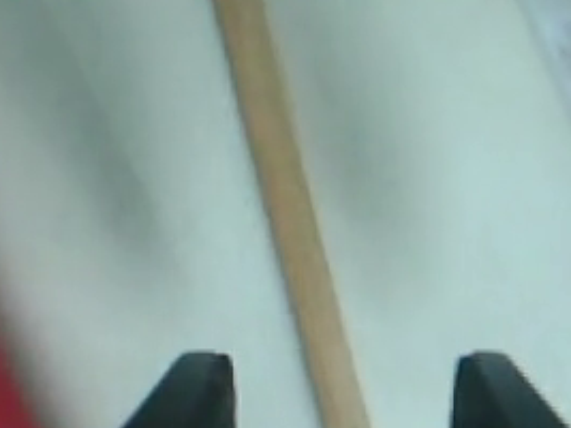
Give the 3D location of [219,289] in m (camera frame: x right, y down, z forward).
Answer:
(-0.009, 0.010, 0.142)

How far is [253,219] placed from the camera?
0.462 feet

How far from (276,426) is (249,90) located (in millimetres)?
45

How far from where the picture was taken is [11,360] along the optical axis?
139 millimetres

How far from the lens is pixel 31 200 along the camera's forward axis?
0.138 metres

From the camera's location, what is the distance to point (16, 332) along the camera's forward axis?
5.49 inches

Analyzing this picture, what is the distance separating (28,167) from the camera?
0.138 m

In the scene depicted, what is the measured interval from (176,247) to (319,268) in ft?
0.063

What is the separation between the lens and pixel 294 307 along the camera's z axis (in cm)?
14.2

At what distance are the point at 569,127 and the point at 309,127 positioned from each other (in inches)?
1.40

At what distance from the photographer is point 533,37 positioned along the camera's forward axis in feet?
0.455

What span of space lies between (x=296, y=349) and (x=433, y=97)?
39 mm

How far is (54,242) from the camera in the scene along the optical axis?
0.139 m

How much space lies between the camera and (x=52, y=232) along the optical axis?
0.456ft

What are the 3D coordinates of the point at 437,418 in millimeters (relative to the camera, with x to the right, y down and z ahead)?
(21, 28, 145)

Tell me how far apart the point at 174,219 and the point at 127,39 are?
2.4cm

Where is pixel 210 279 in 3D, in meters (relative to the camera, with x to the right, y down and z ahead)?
(-0.010, 0.009, 0.141)
